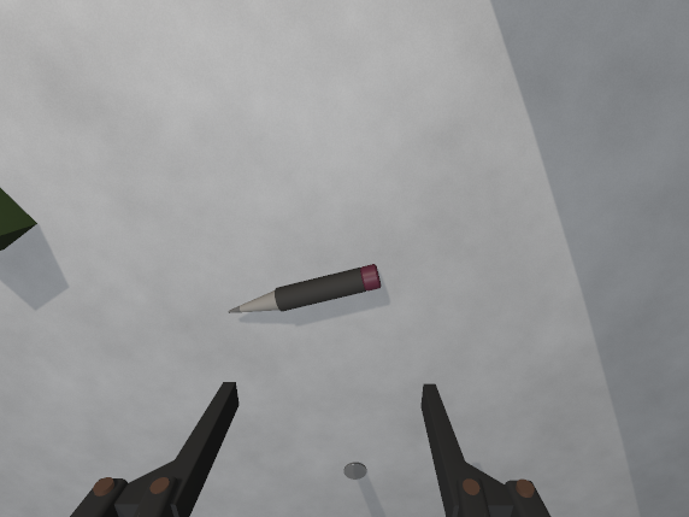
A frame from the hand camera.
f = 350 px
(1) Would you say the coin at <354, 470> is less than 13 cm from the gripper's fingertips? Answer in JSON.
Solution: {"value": false}
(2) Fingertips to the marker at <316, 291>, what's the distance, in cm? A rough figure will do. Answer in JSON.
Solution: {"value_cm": 8}
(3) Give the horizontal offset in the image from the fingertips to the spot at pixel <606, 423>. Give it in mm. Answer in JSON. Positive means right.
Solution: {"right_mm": 211}
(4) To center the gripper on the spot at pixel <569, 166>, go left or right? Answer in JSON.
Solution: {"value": "right"}
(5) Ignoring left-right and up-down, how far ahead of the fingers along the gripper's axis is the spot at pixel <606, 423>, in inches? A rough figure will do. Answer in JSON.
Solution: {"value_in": 4}
